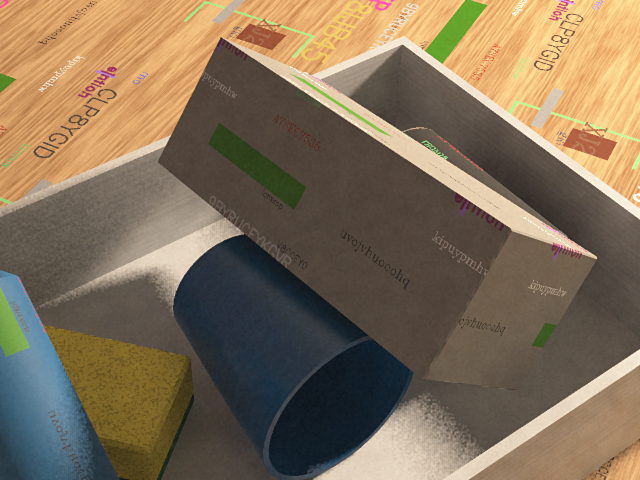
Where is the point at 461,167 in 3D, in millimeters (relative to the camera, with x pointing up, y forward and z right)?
(38, 615, 75)

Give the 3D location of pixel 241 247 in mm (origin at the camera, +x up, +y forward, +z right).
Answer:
(-4, 562, -38)

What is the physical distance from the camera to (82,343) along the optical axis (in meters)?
0.571

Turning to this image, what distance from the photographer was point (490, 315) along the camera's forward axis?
0.485 m

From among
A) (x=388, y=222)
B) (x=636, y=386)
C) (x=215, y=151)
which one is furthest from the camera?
(x=215, y=151)

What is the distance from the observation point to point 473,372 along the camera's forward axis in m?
0.500

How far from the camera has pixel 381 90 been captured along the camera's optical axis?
27.95 inches

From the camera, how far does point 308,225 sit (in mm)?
527

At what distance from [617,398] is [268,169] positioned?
0.633 ft

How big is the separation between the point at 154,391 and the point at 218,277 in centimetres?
6.2

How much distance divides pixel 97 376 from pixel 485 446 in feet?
0.634

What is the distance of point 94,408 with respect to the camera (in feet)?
1.779

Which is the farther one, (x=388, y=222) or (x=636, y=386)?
(x=636, y=386)

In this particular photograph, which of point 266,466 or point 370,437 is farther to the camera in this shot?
point 370,437

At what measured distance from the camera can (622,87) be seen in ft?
2.613

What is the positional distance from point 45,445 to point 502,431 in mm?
233

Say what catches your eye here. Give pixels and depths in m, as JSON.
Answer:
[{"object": "box", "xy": [375, 221], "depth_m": 0.504}]

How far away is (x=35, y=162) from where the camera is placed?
28.51 inches
